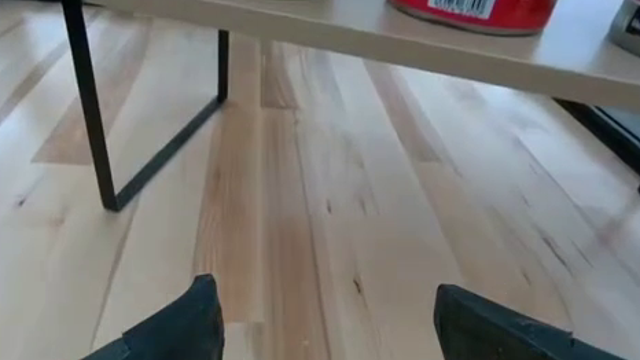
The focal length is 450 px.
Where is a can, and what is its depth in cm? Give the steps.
Location: (493, 3)
Edge pixels: (392, 4), (554, 4)
Size in pixels = 554 - 392 = 162 px
Physical size: about 7.4 cm
Distance = focal length * physical size / size in pixels = 450 * 7.4 / 162 = 20.6 cm
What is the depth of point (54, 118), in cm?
39.6
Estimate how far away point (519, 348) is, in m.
0.074
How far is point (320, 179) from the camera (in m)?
0.367
